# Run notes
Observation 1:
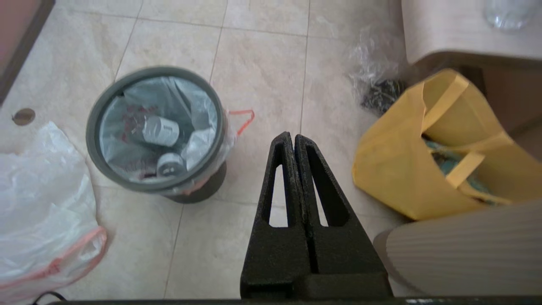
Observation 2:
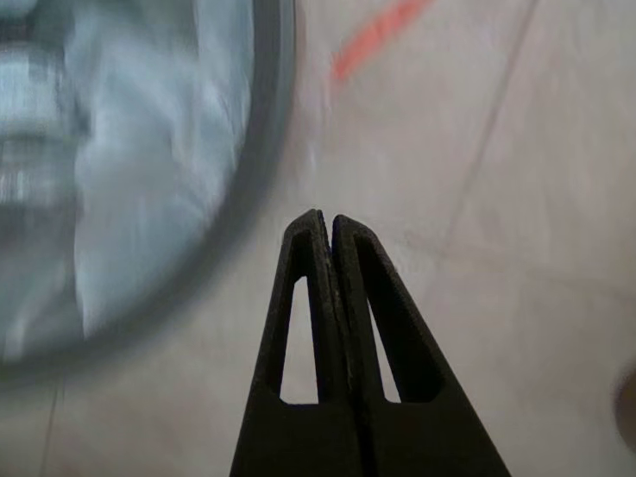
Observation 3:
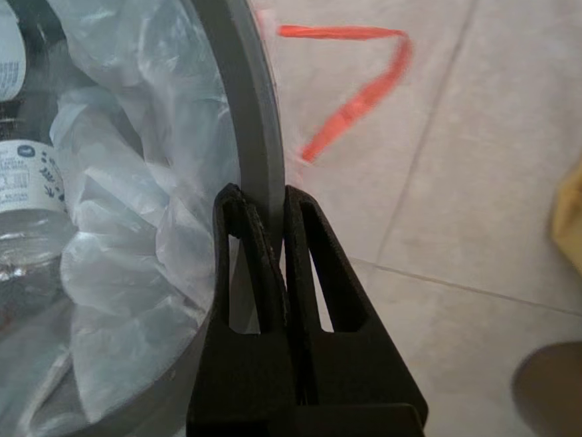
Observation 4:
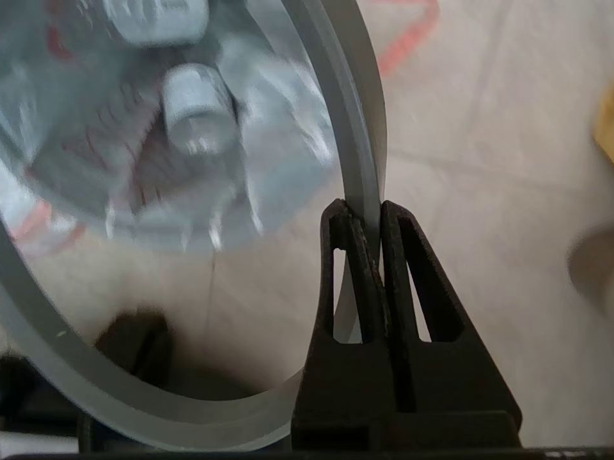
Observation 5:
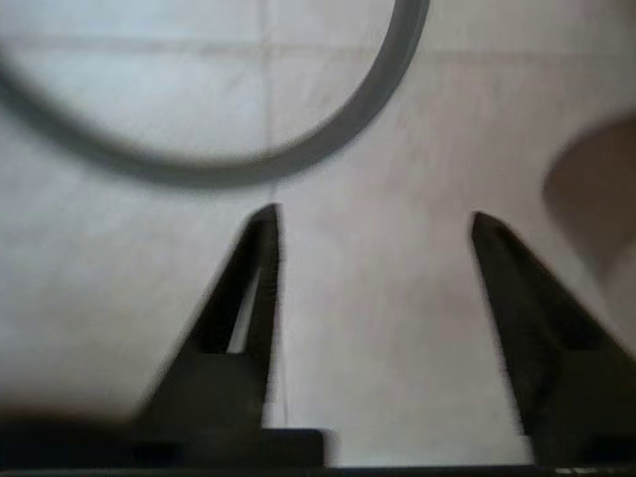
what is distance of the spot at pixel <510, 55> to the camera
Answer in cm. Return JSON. {"estimate_cm": 26.2}
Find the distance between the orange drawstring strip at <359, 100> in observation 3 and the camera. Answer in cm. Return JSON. {"estimate_cm": 41.1}
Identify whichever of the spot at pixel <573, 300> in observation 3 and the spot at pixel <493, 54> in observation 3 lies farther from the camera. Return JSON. {"estimate": "spot at pixel <573, 300> in observation 3"}
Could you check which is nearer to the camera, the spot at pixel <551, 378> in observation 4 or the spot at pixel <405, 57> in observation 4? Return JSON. {"estimate": "spot at pixel <405, 57> in observation 4"}
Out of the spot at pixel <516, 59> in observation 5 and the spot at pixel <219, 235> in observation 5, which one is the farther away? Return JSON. {"estimate": "spot at pixel <219, 235> in observation 5"}
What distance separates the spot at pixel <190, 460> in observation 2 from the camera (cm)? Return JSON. {"estimate_cm": 54.1}
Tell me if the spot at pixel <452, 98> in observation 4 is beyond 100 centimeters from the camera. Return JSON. {"estimate": false}
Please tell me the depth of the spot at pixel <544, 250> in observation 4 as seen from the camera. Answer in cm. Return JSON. {"estimate_cm": 60.0}
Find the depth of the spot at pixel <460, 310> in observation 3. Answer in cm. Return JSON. {"estimate_cm": 51.2}
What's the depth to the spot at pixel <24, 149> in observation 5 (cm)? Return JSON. {"estimate_cm": 28.8}
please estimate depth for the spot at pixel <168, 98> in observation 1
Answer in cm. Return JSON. {"estimate_cm": 62.0}
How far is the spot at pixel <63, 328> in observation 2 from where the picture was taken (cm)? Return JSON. {"estimate_cm": 20.6}
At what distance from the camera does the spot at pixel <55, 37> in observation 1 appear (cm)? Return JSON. {"estimate_cm": 91.3}
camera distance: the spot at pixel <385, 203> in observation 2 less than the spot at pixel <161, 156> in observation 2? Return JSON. {"estimate": false}
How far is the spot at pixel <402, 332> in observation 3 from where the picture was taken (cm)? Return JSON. {"estimate_cm": 51.0}
